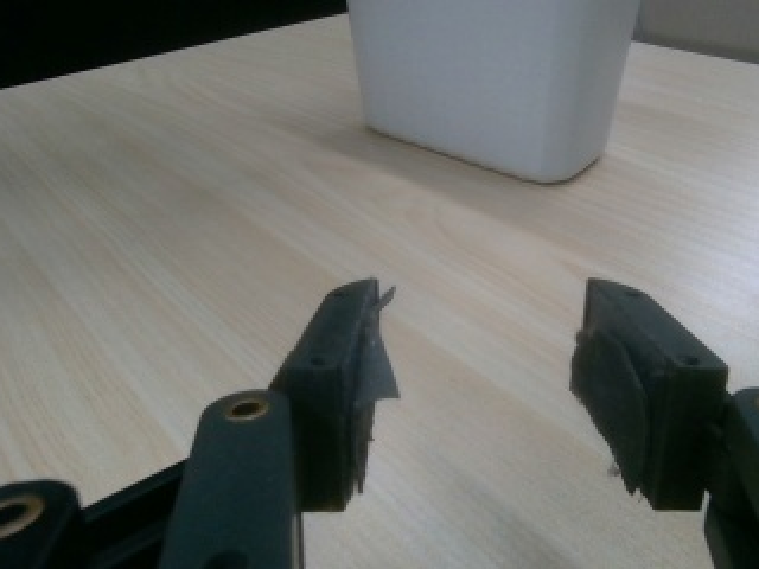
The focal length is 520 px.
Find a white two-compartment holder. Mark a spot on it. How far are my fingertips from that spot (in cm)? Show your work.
Where the fingertips would meet: pixel (476, 314), depth: about 11.2 cm
White two-compartment holder: pixel (489, 74), depth: about 24.2 cm
Forward = object depth - fingertip depth = 24.2 - 11.2 = 13.0 cm
Right of the fingertips: about 1.7 cm
Down from the fingertips: about -10.5 cm
Straight-line distance = sqrt(forward^2 + right^2 + down^2) = sqrt(13.0^2 + 1.7^2 + (-10.5)^2) = 16.8 cm
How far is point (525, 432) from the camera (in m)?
0.152
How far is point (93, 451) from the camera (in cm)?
14.9
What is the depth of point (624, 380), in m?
0.080
